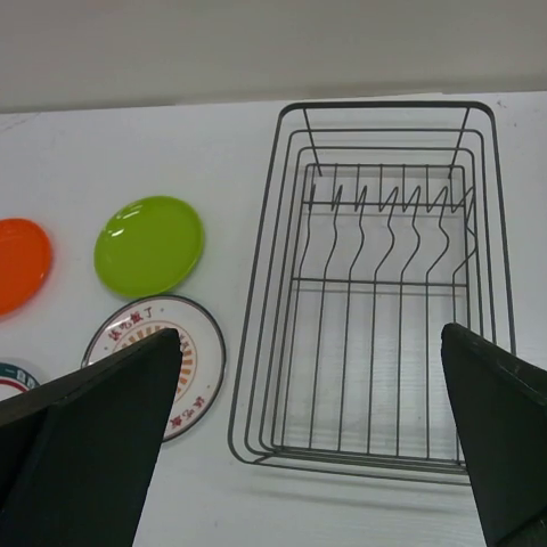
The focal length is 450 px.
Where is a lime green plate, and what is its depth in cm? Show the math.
Location: (149, 245)
Edges: (108, 287), (190, 206)
Size in pixels = √((190 - 108)² + (287 - 206)²) = 115 px
Real size ≈ 15.0 cm
Depth = focal length · real size / size in pixels = 450 · 15.0 / 115 = 58.7 cm
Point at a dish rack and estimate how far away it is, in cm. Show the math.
Location: (383, 247)
Edges: (252, 270), (511, 299)
Size in pixels = √((511 - 252)² + (299 - 270)²) = 261 px
Real size ≈ 31.6 cm
Depth = focal length · real size / size in pixels = 450 · 31.6 / 261 = 54.5 cm
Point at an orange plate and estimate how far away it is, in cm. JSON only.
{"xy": [6, 259], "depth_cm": 62.3}
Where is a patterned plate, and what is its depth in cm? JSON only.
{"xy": [153, 313], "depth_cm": 55.8}
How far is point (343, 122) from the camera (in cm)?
65.8
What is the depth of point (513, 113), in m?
0.633
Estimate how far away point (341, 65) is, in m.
0.638
